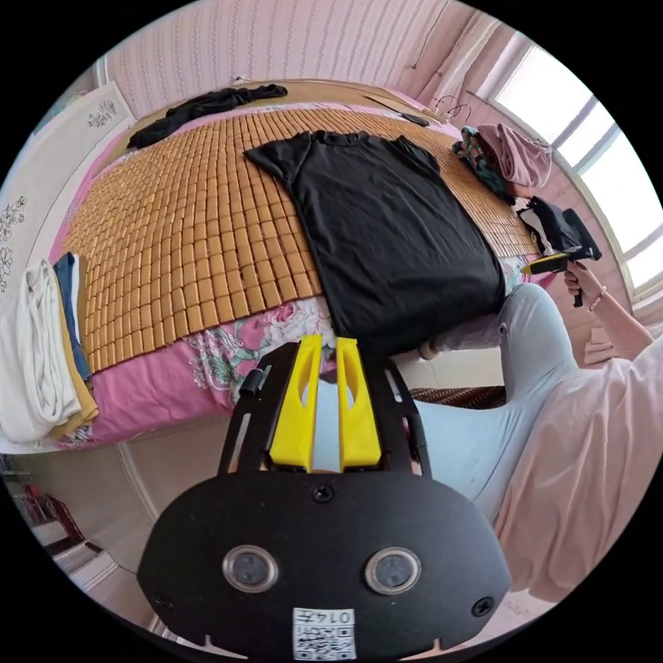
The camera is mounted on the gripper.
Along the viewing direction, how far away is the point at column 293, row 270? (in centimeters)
The camera is 31.6 cm from the point at column 293, row 270.
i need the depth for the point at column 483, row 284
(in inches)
It's about 15.5 in away.
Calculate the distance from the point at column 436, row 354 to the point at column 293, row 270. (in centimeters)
Close to 85.4 cm.
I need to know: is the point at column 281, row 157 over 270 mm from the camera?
Yep
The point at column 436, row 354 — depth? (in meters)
The camera is 0.911 m from the point at column 436, row 354.
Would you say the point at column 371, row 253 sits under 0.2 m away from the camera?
Nope
